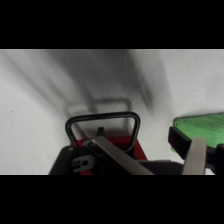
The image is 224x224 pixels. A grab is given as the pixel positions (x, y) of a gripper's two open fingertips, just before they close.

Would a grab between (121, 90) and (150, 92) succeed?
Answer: No

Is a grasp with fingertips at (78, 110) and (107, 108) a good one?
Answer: No

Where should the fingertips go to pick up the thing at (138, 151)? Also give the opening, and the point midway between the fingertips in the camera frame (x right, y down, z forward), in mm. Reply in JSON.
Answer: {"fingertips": [[114, 120], [119, 92]], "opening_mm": 48, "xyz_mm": [7, -9, 182]}

